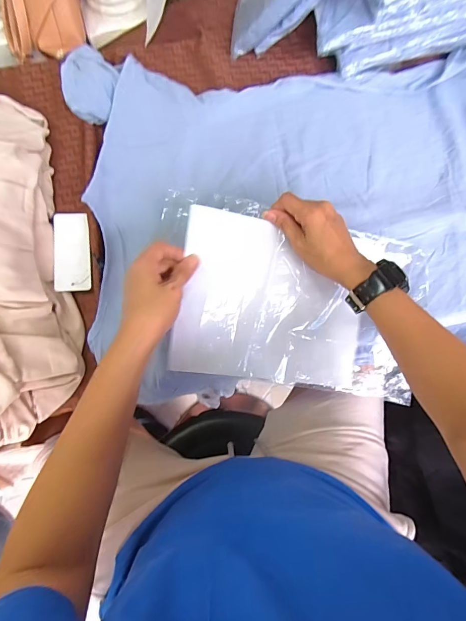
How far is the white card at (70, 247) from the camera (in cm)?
49.5
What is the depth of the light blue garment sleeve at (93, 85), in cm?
53.3
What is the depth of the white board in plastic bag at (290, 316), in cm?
46.8
